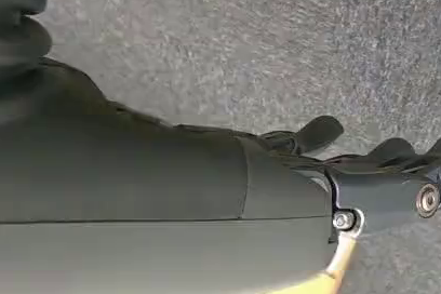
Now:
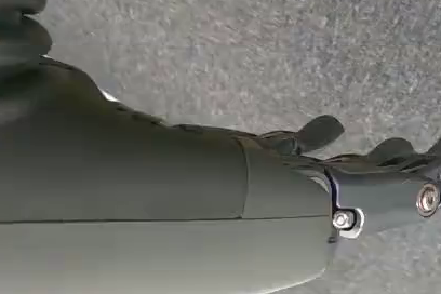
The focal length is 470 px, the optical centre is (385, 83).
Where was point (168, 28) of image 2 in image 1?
[225, 67]
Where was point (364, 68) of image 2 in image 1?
[419, 87]
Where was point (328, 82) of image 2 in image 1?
[383, 105]
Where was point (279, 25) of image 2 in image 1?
[330, 52]
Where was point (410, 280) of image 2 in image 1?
out of view
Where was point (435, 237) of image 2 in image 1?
out of view
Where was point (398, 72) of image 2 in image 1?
out of view
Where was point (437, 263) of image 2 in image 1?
out of view
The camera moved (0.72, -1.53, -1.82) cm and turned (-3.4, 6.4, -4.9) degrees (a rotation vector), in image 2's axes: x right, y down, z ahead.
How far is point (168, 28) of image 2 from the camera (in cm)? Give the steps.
In image 1: (225, 67)
Lens distortion: small
Without the rotation = (225, 67) rotated by (3.4, -6.4, 4.9) degrees = (166, 21)
Parallax in y = 21 - 28 = -7 px, too small to triangulate
Depth by eye ~ 114.6 cm
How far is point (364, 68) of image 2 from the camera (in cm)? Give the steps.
In image 1: (419, 87)
Lens distortion: small
Without the rotation = (419, 87) rotated by (3.4, -6.4, 4.9) degrees = (367, 60)
Parallax in y = 60 - 68 = -8 px, too small to triangulate
Depth by eye ~ 95.9 cm
